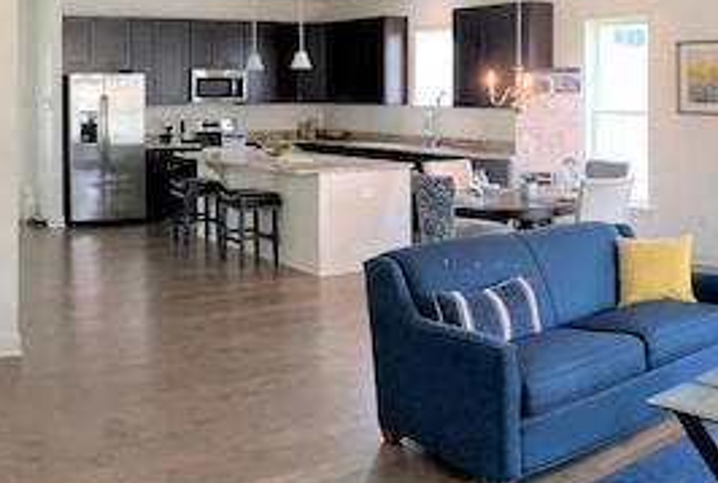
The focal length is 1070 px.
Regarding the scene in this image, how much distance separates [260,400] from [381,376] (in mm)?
928

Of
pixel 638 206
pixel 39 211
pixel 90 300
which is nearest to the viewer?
pixel 90 300

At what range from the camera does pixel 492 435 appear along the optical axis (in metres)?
3.94

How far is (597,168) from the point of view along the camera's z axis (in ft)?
28.0

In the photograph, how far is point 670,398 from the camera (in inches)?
147

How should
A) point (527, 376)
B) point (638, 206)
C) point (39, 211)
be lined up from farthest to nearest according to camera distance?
1. point (39, 211)
2. point (638, 206)
3. point (527, 376)

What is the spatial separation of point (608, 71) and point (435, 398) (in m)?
6.02

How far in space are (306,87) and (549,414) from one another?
949cm

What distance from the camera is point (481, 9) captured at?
1015cm

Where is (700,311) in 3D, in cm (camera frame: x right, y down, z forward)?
(163, 33, 509)

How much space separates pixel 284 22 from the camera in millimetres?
13080

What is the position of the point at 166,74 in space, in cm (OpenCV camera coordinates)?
(-223, -194, 1232)

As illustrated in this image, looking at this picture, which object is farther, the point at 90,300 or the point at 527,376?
the point at 90,300

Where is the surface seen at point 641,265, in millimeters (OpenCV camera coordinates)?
(1416, 118, 5334)

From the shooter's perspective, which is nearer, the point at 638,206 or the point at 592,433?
the point at 592,433

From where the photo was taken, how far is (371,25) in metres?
12.0

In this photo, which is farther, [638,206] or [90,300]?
[638,206]

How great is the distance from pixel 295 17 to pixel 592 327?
29.8ft

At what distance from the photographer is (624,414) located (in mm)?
4515

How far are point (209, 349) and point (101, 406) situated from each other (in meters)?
1.17

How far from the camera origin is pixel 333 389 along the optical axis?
5.40 metres

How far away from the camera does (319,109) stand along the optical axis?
530 inches

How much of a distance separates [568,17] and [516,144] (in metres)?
1.35
